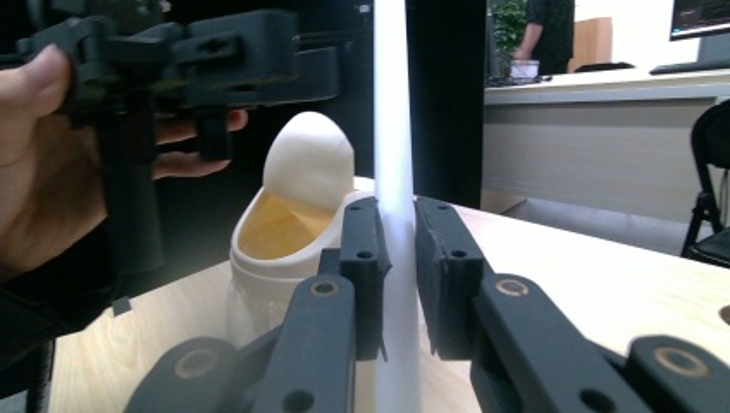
Report the point-to-point distance between pixel (395,126) and pixel (28,336). I need it in cm. No need to be exact. Reply in plain English.
=> A string stretched from pixel (395,126) to pixel (28,336) would measure 22 cm.
How far away does pixel (493,171) sit from the point where this was shot? I need it in cm. No need to be exact. Reply in plain English.
=> Pixel (493,171) appears at a camera distance of 184 cm.
depth from camera for pixel (28,336)
I need it in cm. No need to be exact. Reply in plain English.
=> From the viewpoint of this photo, pixel (28,336) is 20 cm away.
At what distance from the camera does pixel (538,179) appear? I need it in cm. No need to be exact. Reply in plain English.
=> Pixel (538,179) lies at roughly 166 cm from the camera.
What's the distance from my viewpoint to pixel (395,126)? I need it in cm. No need to be exact. Reply in plain English.
=> The estimated depth of pixel (395,126) from the camera is 12 cm.
Give the 3D distance separating pixel (538,179) and pixel (365,257). I need it in cm. No need to be exact. Reply in plain English.
=> The direct distance between pixel (538,179) and pixel (365,257) works out to 177 cm.
Compute the depth difference, pixel (142,326) minus pixel (353,214). I need it in cm. No need to be exact. Reply in plain English.
=> The front-to-back separation from pixel (353,214) back to pixel (142,326) is 36 cm.
